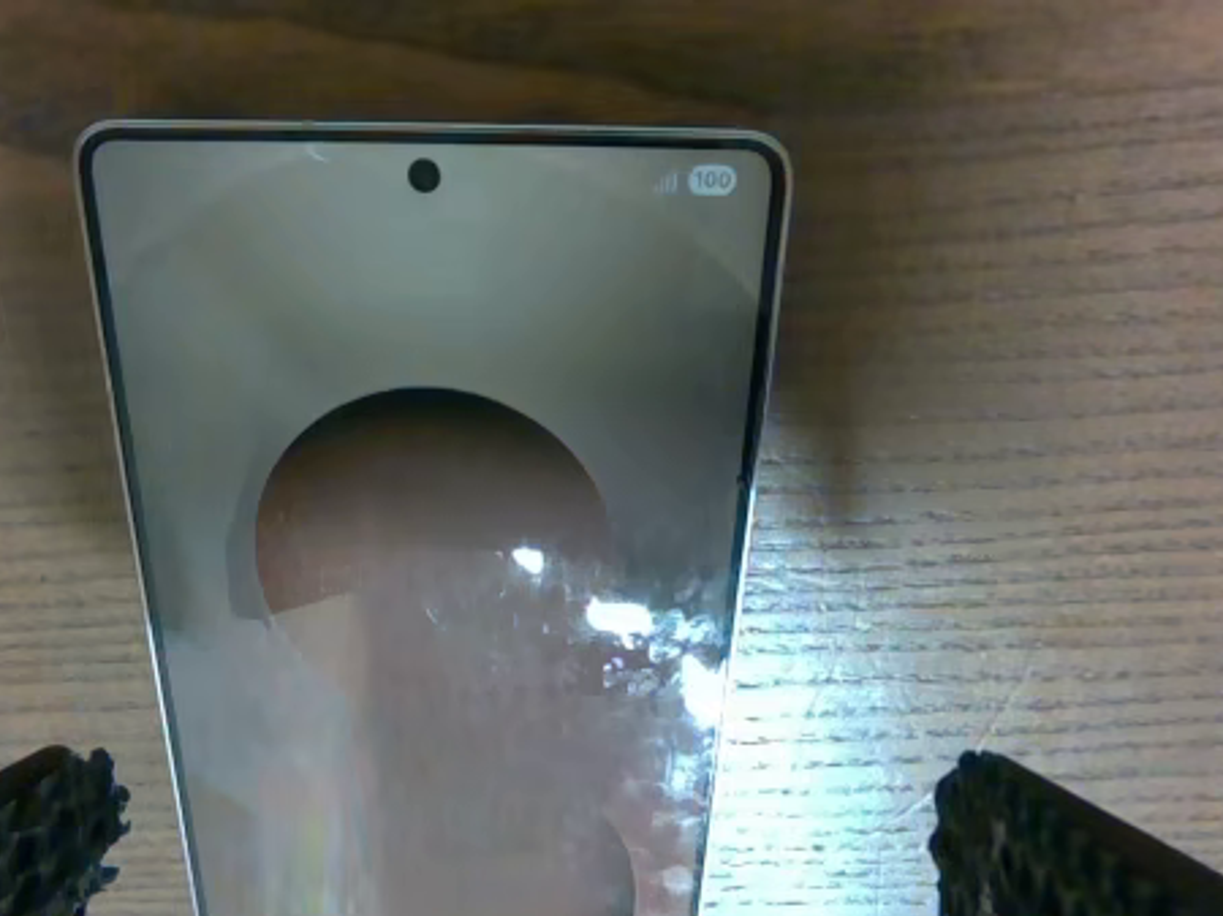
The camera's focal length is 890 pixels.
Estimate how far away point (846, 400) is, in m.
0.11
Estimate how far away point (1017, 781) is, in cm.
8.5
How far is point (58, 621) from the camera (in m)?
0.13
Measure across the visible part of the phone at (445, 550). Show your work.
Physical span ~ 7.9 cm
Edge pixels: (137, 550), (743, 550)
Span in pixels = 743 - 137 = 606 px
